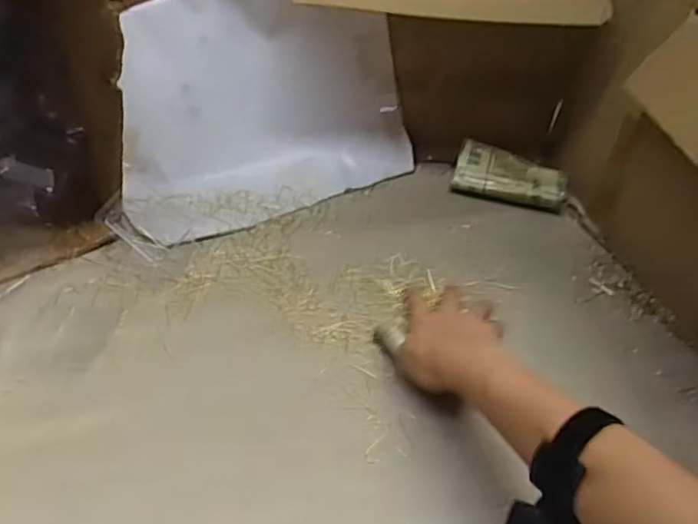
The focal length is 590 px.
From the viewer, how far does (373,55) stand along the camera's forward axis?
799mm

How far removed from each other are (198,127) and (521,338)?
46.5 cm

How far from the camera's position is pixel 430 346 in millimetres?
492

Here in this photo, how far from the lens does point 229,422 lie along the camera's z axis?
489 mm

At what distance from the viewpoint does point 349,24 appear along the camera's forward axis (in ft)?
2.556

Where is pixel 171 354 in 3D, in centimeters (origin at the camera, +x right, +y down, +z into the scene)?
(-16.1, 8.4, 53.3)

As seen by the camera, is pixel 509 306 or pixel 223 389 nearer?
pixel 223 389

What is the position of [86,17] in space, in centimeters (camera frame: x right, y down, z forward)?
(-23.9, -22.3, 53.5)

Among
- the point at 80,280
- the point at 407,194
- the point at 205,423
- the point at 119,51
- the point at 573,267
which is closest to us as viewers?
the point at 205,423

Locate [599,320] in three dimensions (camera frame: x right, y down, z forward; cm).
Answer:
(26.8, 6.2, 62.9)

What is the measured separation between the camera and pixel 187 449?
1.524 feet

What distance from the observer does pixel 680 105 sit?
548 mm

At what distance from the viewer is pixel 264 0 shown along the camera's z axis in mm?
729

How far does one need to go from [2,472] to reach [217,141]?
0.452 m

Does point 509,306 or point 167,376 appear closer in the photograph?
point 167,376

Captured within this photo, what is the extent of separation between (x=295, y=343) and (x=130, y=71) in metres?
0.401

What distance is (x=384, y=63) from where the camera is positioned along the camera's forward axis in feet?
2.642

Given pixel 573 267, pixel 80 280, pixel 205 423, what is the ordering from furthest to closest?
pixel 573 267 → pixel 80 280 → pixel 205 423

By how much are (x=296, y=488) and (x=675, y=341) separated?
423 mm

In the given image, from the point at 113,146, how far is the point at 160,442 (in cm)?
30.6

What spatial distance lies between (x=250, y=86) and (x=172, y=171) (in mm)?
149

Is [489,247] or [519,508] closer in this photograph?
[519,508]

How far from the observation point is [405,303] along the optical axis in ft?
1.990
